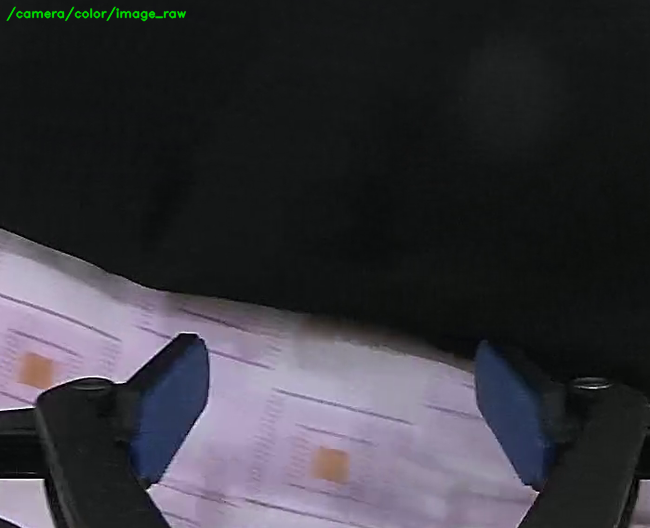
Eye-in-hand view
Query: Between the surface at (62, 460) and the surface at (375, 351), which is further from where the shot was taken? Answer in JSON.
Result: {"result": "surface at (375, 351)"}
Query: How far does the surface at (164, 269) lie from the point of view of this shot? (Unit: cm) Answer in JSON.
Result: {"result_cm": 17.4}
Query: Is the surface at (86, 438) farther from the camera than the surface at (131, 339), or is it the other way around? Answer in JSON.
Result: {"result": "surface at (131, 339)"}
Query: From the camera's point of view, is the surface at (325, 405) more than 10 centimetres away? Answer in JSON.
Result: {"result": true}
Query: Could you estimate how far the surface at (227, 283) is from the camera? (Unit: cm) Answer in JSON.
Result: {"result_cm": 17.7}
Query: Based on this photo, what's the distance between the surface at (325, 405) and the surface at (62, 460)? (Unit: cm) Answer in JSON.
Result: {"result_cm": 10.5}
